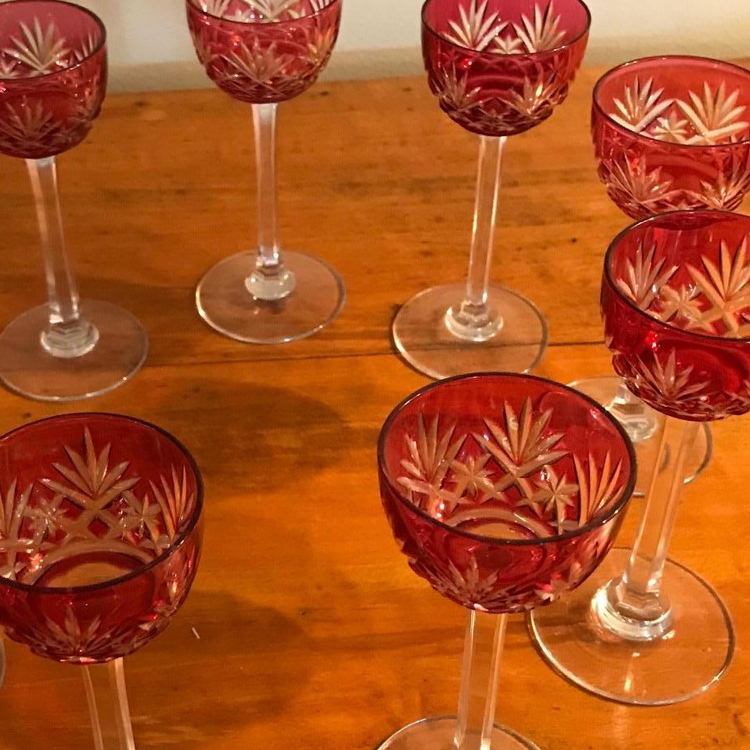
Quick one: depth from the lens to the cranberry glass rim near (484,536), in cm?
About 41.5 cm from the camera.

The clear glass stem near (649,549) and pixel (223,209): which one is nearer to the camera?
The clear glass stem near (649,549) is closest.

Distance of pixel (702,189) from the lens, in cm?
Depth: 55.0 cm.

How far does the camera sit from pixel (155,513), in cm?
Close to 45.2 cm.

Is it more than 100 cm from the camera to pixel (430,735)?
no

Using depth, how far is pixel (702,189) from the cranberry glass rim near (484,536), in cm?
roughly 17.9 cm

